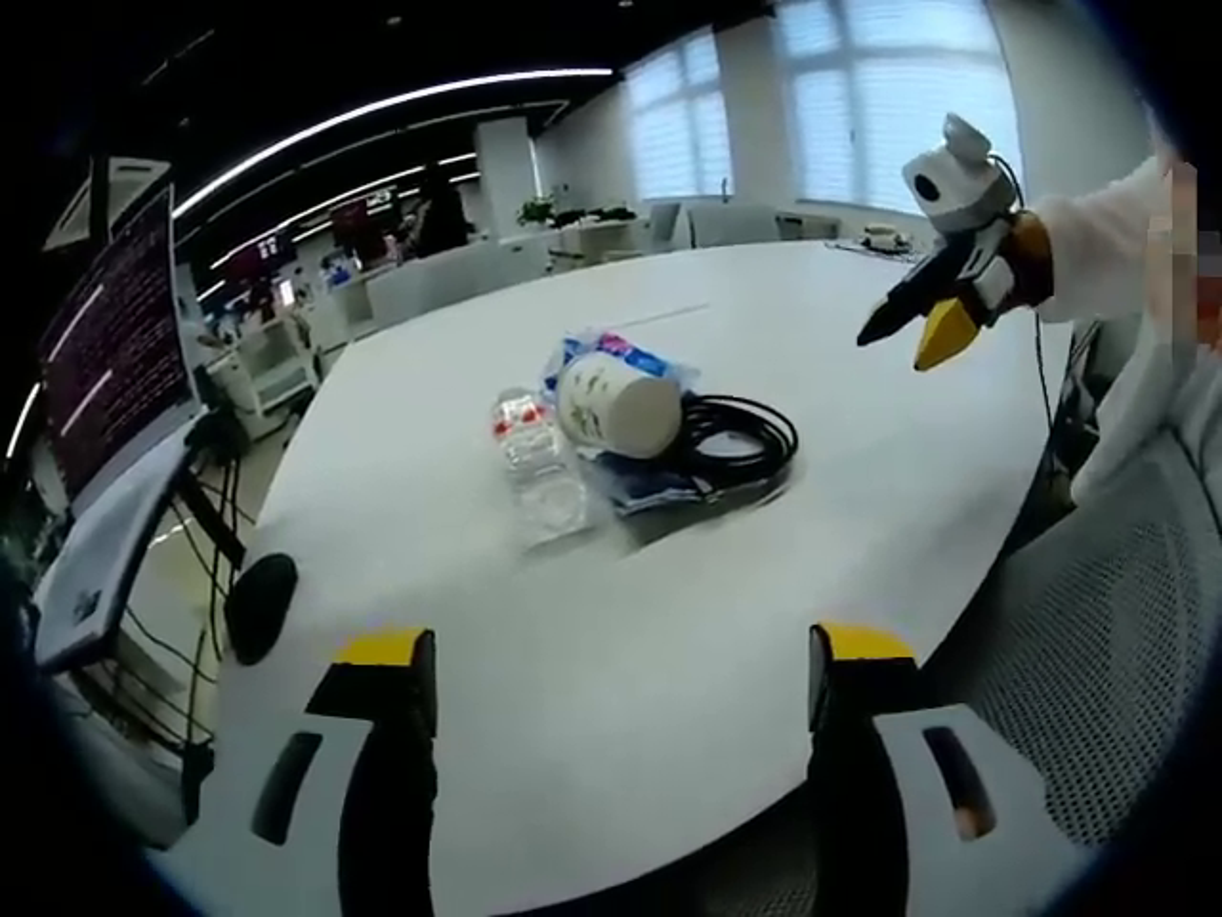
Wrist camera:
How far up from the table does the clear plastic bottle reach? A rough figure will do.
It stands 58 millimeters high.
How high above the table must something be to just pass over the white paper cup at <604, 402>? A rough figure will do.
Its top is 91 millimeters up.
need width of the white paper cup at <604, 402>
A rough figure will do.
54 millimeters or so.
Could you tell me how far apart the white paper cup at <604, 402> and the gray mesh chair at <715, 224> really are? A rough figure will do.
The distance is about 1599 millimeters.
